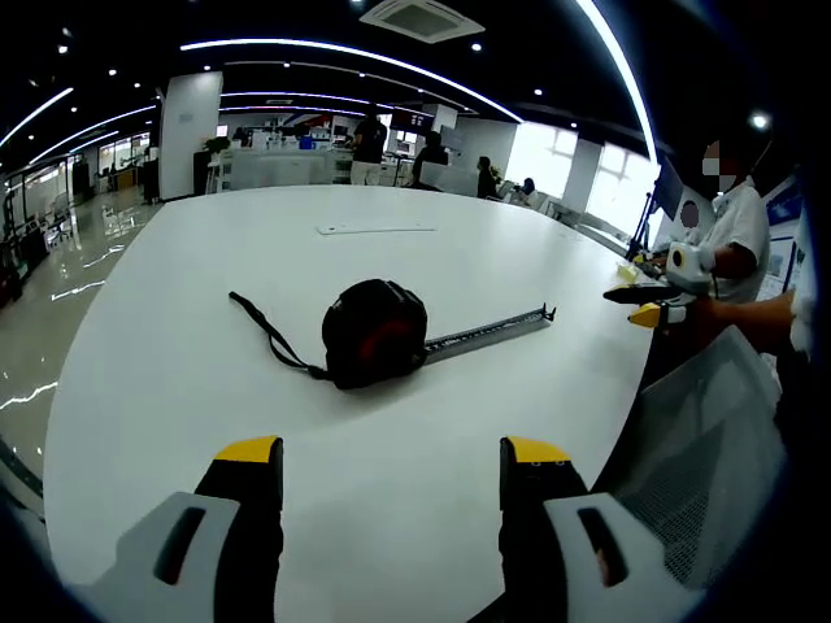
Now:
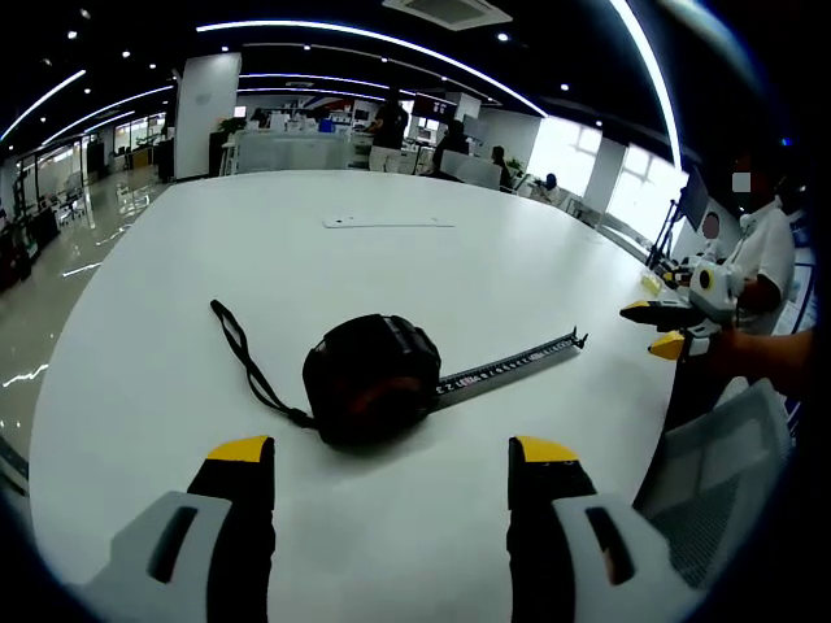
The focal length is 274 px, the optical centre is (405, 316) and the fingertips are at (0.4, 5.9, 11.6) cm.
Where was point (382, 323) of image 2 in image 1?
[381, 284]
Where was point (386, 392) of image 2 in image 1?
[387, 336]
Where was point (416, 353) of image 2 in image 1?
[408, 303]
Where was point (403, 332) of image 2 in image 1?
[397, 290]
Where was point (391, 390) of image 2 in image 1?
[391, 333]
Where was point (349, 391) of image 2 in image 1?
[359, 337]
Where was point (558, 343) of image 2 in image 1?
[530, 315]
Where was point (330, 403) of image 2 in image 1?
[343, 352]
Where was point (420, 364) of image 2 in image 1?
[411, 313]
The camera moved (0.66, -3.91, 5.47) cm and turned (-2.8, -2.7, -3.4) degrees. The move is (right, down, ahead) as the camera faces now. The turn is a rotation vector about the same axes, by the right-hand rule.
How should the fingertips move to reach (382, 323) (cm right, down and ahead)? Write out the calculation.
In image 1: (381, 284)
Lens distortion: small
With the camera's turn undone = (381, 284) rotated by (2.8, 2.7, 3.4) degrees = (396, 269)
Parallax in y = 269 - 323 = -54 px
Pixels from centre = 269 - 316 = -47 px
Depth = (focal length * move down - pixels from centre * move ahead) / parallax = (274 * (-3.91) - (-47) * 5.47) / (-54) = (-1071.34 - (-257.09)) / (-54) = -814.25 / (-54) = 15.1 cm
Right of the camera = (x - centre x) * depth / focal length = (382 - 405) * 15.1 / 274 = -1.3 cm
Down from the camera = (y - centre y) * depth / focal length = (323 - 316) * 15.1 / 274 = 0.4 cm
From the fingertips = (right, down, depth) - fingertips = (-1.3, 0.4, 15.1) - (0.4, 5.9, 11.6) = (-1.7, -5.5, 3.5) cm
Between the fingers? no
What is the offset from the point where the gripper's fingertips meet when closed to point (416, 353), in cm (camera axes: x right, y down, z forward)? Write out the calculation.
In image 1: (408, 303)
Lens distortion: small
With the camera's turn undone = (408, 303) rotated by (2.8, 2.7, 3.4) degrees = (422, 290)
Parallax in y = 290 - 353 = -63 px
Pixels from centre = 290 - 316 = -26 px
Depth = (focal length * move down - pixels from centre * move ahead) / parallax = (274 * (-3.91) - (-26) * 5.47) / (-63) = (-1071.34 - (-142.22)) / (-63) = -929.12 / (-63) = 14.7 cm
Right of the camera = (x - centre x) * depth / focal length = (416 - 405) * 14.7 / 274 = 0.6 cm
Down from the camera = (y - centre y) * depth / focal length = (353 - 316) * 14.7 / 274 = 2.0 cm
From the fingertips = (right, down, depth) - fingertips = (0.6, 2.0, 14.7) - (0.4, 5.9, 11.6) = (0.2, -3.9, 3.1) cm
Between the fingers? no
